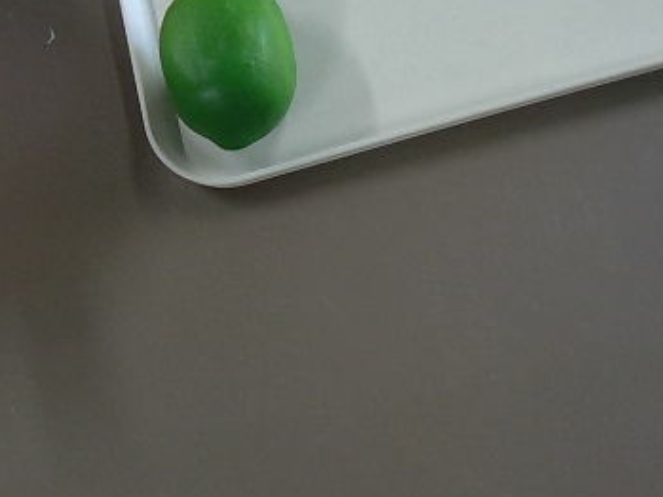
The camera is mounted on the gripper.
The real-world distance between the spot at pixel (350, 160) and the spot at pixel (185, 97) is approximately 7.2 centimeters.
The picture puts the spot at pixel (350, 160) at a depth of 36.5 centimeters.
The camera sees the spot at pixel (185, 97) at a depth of 34.0 centimeters.
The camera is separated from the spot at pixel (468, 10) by 37.3 centimeters.
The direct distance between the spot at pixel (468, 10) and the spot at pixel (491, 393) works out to 16.0 centimeters.
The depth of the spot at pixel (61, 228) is 37.4 centimeters.
